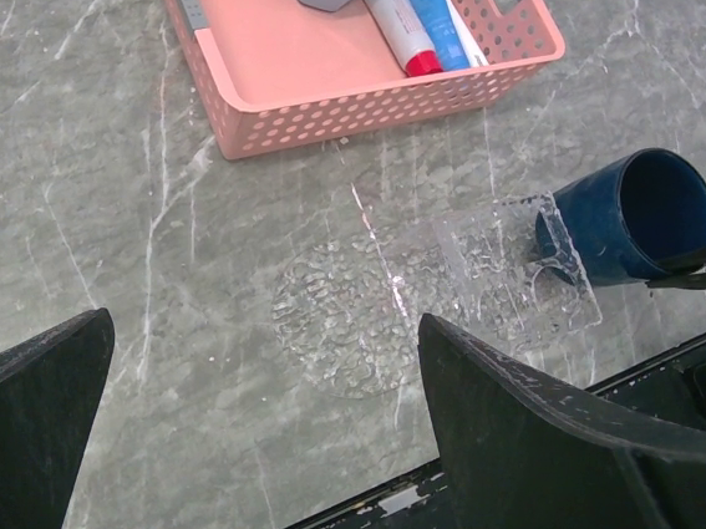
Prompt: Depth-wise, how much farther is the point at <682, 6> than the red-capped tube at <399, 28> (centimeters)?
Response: About 21.7 centimeters.

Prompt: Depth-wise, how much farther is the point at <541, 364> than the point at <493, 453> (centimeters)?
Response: About 35.5 centimeters.

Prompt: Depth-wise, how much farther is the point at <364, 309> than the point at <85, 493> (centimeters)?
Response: About 10.6 centimeters.

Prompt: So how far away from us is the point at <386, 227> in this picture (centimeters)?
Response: About 43.8 centimeters.

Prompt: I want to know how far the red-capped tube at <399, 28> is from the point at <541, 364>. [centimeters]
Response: About 30.7 centimeters.

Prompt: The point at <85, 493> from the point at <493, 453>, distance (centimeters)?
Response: About 29.3 centimeters.

